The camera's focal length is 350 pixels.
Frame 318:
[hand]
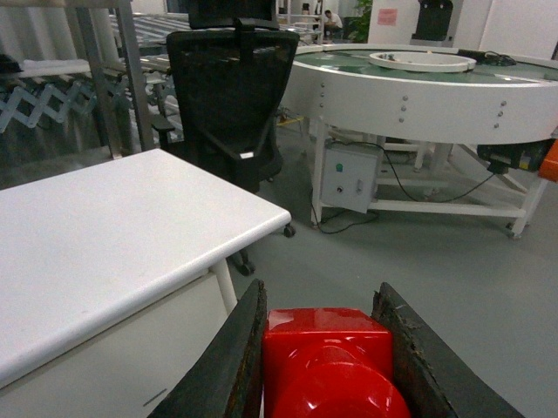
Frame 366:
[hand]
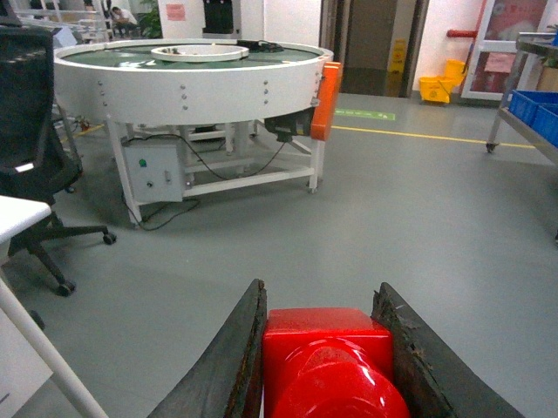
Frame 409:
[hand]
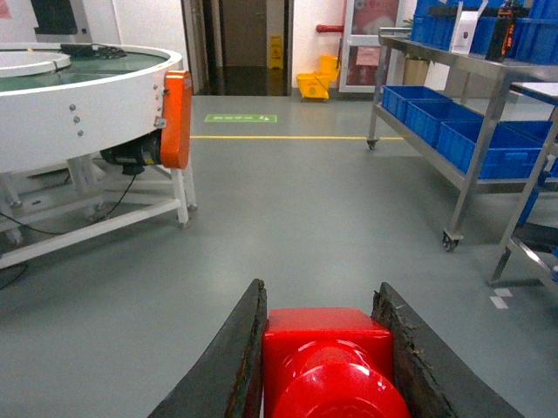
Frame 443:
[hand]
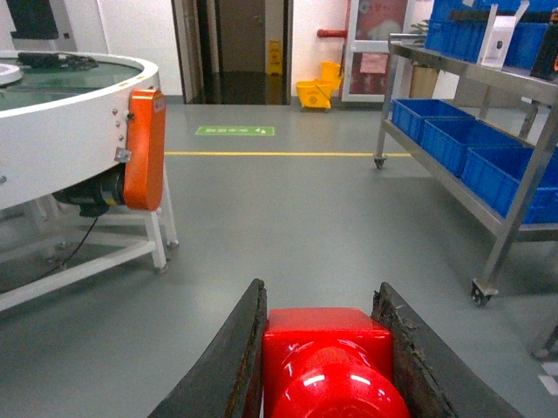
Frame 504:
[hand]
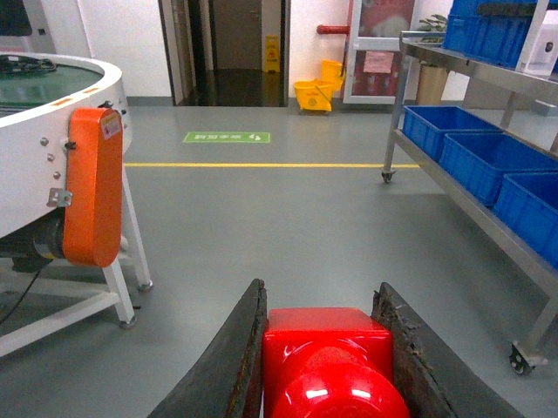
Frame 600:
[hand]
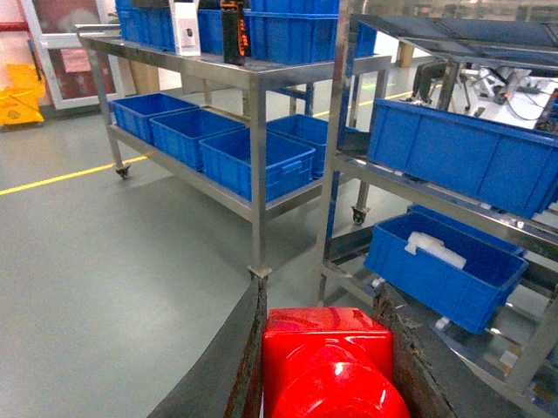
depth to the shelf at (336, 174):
1.1m
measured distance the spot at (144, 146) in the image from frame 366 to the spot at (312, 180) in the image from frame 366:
1.1m
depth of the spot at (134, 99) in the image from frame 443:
1.2m
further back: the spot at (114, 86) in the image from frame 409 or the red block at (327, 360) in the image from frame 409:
the spot at (114, 86) in the image from frame 409
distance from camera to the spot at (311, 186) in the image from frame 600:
1.5m
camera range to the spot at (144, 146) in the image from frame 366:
1.7m
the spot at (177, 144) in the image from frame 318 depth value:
1.5m
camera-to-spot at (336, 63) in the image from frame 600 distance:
0.9m
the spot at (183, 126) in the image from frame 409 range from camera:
1.6m
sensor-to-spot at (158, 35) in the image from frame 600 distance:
1.7m
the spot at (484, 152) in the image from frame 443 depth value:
1.6m
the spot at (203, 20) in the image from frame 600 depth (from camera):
1.5m
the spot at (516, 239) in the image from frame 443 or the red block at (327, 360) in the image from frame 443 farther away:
the spot at (516, 239) in the image from frame 443
